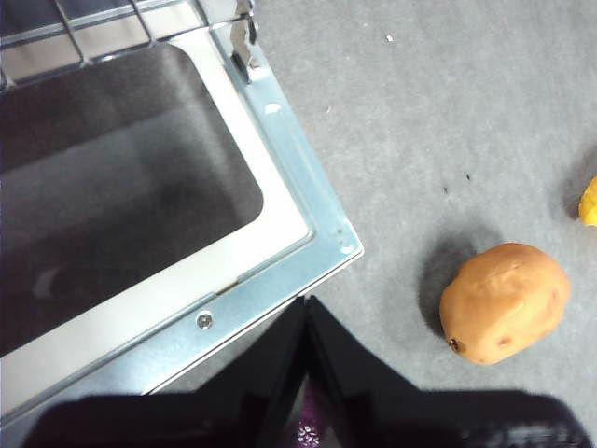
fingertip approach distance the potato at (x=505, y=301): 115 millimeters
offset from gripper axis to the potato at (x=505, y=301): right by 117 millimeters, down by 59 millimeters
